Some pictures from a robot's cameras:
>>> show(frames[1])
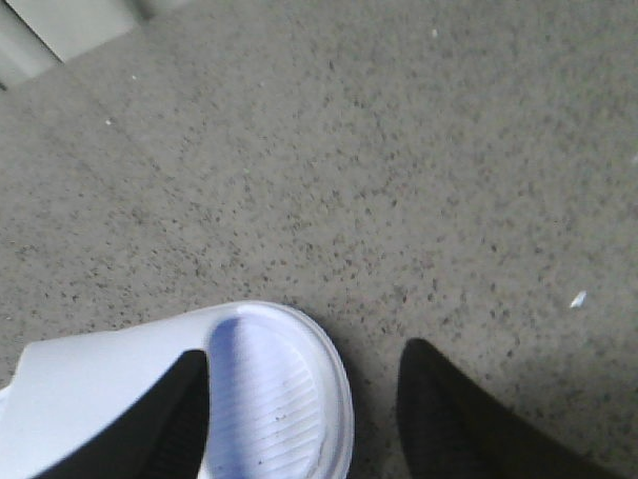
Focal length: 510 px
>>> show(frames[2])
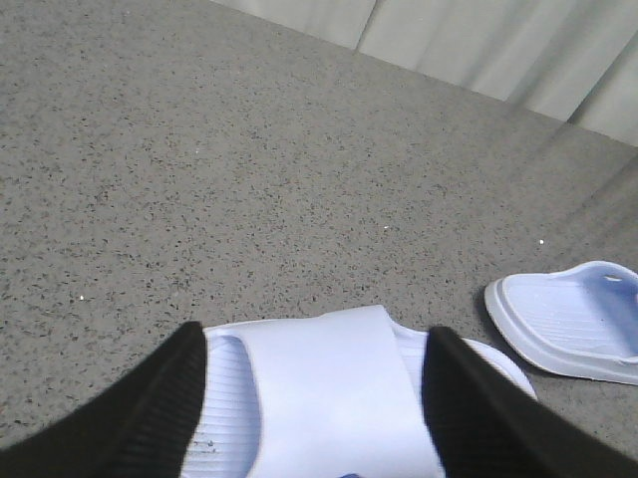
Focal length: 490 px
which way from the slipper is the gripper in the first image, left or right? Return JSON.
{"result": "right"}

